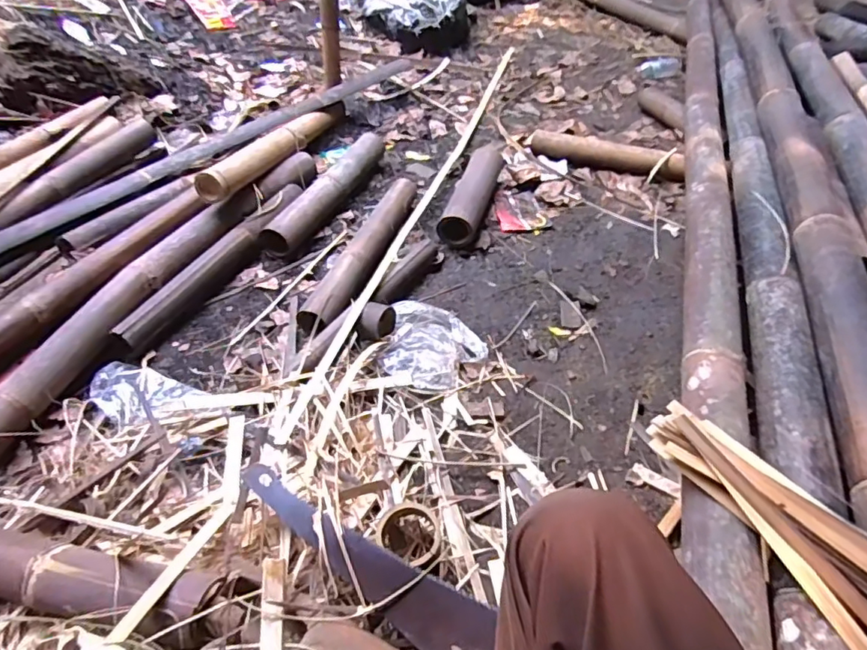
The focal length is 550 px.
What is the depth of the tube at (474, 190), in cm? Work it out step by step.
Opposite edges: (495, 146), (449, 247)
Physical span ≈ 26.3 cm
Span in the image = sqrt((495 - 449)^2 + (247 - 146)^2) = 111 px
Depth = focal length * physical span / span in the image = 550 * 26.3 / 111 = 130.3 cm
